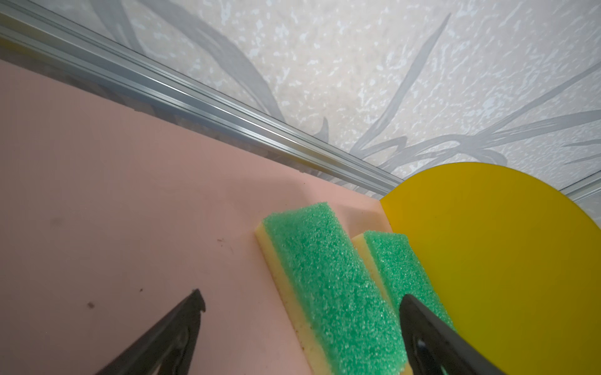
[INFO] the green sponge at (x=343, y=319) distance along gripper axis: 1.9 centimeters
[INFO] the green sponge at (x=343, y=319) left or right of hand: right
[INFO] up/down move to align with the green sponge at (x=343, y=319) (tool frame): 3.8 centimeters down
